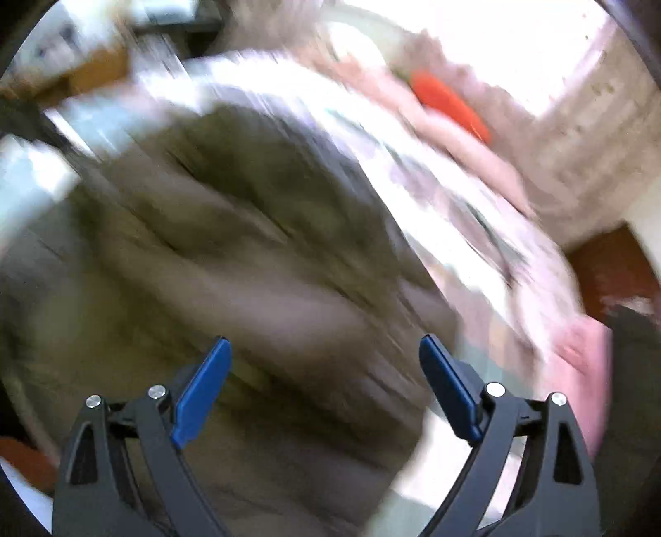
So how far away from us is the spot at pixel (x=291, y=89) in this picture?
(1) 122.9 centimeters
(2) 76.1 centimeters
2
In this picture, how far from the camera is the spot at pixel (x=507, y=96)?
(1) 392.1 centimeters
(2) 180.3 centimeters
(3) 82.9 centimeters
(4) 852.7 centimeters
3
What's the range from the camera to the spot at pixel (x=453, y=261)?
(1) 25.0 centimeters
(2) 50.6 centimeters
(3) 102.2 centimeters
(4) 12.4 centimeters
2
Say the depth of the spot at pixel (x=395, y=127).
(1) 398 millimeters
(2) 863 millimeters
2
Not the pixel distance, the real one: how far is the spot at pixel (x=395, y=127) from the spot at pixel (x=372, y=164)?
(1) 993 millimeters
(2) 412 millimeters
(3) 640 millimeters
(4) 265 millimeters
2
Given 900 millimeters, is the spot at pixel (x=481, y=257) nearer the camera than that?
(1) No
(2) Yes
2
